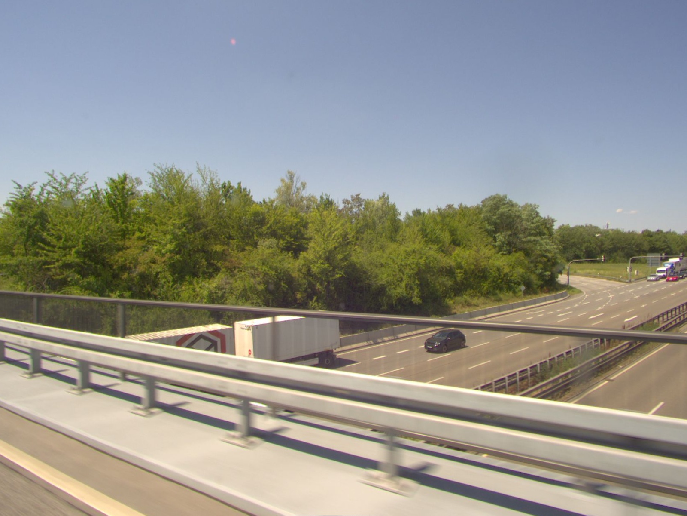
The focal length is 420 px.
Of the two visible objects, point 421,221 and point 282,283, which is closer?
point 282,283

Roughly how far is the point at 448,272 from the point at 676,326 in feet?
75.9

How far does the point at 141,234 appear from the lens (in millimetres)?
36221

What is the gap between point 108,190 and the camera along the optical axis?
1454 inches

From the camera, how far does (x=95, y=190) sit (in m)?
38.2

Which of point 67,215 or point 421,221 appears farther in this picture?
point 421,221

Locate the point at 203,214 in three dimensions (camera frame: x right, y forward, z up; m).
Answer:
(-12.83, 38.23, 3.85)

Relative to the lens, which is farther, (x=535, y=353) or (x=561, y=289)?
(x=561, y=289)

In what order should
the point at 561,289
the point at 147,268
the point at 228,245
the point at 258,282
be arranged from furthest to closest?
the point at 561,289 → the point at 228,245 → the point at 258,282 → the point at 147,268

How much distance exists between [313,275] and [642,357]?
95.2ft

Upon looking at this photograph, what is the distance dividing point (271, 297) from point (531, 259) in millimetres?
50333

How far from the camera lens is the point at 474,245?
61.6m

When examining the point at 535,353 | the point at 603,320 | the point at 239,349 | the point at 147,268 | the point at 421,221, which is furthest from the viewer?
the point at 421,221

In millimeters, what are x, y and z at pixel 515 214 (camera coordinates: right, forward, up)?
(28630, 71383, 6936)

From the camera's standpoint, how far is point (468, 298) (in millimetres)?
55501

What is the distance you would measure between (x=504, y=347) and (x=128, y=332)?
36335mm

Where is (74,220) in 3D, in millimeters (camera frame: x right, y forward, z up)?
(-21871, 33610, 2927)

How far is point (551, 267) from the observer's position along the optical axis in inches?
2961

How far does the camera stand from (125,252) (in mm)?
36475

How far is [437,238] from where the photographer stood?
193ft

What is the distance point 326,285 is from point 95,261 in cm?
2081

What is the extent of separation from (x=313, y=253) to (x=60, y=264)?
2010cm

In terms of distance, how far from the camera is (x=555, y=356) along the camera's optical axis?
33388mm
